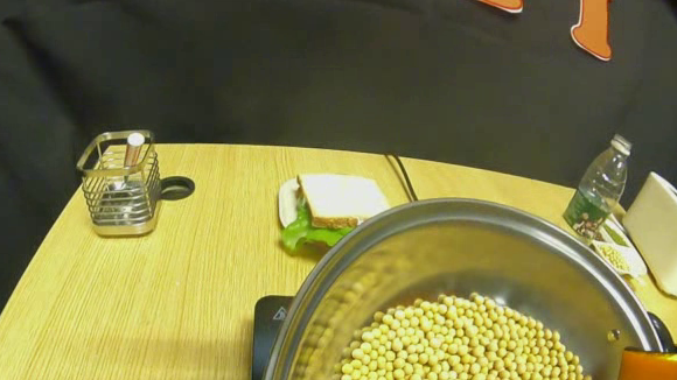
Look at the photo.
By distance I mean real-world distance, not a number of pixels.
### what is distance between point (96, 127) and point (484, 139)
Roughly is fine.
0.72 meters

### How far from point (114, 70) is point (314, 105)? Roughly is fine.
0.32 meters

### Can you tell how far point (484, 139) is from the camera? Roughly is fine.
0.71 meters

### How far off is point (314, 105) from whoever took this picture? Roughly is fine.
0.61 meters

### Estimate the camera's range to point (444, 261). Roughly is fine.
0.23 meters

